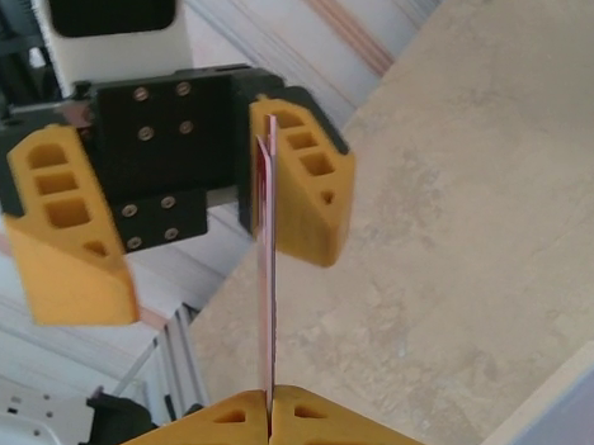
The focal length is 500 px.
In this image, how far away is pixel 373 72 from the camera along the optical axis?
28.74 inches

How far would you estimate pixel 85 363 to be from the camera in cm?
76.1

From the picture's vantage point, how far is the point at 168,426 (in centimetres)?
7.5

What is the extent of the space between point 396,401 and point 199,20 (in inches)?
19.78

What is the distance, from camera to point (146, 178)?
0.191 meters

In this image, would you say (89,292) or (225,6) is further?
(225,6)

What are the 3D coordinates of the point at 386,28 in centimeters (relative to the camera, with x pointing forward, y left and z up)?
(71.1, -12.5, 27.2)

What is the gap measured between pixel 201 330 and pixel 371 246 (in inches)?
11.92

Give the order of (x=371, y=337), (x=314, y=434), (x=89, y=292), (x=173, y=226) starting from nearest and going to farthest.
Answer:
1. (x=314, y=434)
2. (x=89, y=292)
3. (x=173, y=226)
4. (x=371, y=337)

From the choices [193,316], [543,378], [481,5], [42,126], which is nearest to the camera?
[42,126]

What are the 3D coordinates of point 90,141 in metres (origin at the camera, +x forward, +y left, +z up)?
(0.180, 0.076, 0.030)

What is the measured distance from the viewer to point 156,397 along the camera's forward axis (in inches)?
27.00

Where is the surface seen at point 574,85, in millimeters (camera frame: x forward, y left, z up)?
(432, -233, 115)

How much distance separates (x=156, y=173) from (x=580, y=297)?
11.30 inches

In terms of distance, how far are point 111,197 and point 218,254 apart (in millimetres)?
577

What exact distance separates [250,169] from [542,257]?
26.6cm

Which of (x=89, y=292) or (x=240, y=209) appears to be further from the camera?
(x=240, y=209)

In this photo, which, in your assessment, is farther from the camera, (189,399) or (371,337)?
(189,399)

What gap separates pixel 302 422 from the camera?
7.7 centimetres

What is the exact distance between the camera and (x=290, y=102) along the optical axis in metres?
0.184

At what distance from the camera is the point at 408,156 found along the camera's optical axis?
55.2cm

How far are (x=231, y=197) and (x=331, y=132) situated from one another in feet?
0.208

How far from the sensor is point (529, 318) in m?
0.352
